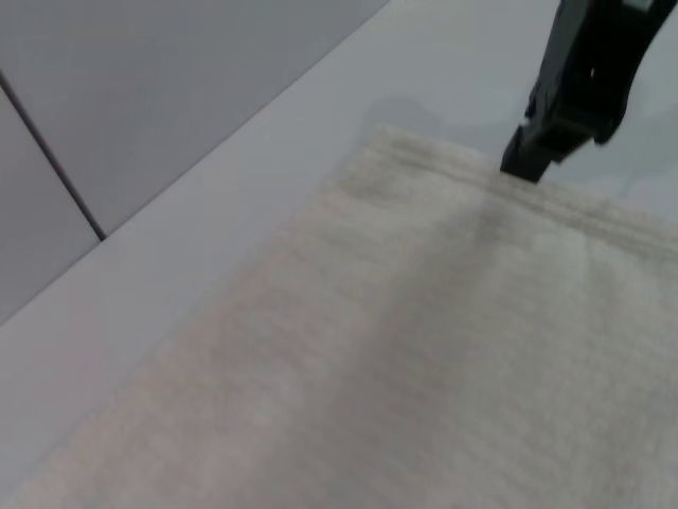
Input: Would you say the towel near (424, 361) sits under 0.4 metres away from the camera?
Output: Yes.
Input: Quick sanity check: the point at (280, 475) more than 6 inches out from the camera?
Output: Yes.
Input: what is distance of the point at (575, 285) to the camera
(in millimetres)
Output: 300 millimetres.
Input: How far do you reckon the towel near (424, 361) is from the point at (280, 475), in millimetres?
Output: 79 millimetres.
